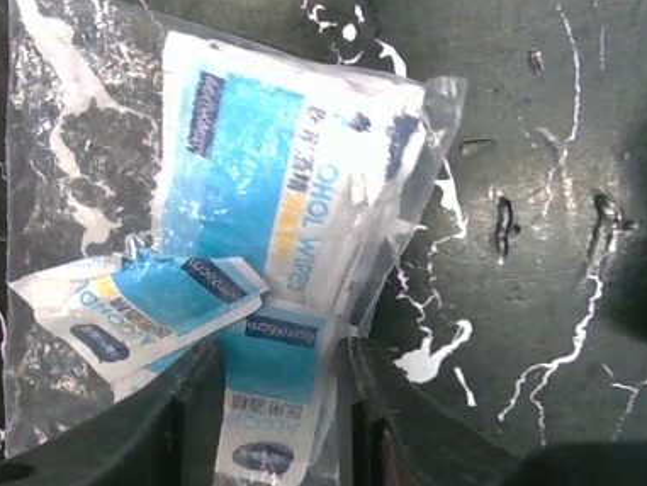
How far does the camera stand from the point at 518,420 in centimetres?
15.9

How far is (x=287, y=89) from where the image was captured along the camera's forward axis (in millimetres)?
131

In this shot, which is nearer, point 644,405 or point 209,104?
point 209,104

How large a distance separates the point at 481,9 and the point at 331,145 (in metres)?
0.038

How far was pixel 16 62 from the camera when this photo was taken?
13.7cm

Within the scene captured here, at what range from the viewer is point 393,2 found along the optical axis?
5.13 inches

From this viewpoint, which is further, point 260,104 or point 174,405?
point 260,104

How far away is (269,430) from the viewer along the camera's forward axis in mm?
156

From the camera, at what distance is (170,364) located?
5.34 inches

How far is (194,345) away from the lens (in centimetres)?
13.9

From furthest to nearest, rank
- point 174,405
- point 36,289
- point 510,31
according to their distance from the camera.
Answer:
point 36,289 > point 510,31 > point 174,405

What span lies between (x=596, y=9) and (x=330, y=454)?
114 millimetres

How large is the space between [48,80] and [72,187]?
2.3 centimetres

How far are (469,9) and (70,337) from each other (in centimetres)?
10.9

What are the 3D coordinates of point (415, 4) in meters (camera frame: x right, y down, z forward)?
(0.018, -0.046, 0.130)

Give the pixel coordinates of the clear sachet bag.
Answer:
(230, 218)

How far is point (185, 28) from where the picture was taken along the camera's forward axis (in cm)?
13.3

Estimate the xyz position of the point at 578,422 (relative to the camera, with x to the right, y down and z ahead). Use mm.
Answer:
(61, 43, 159)
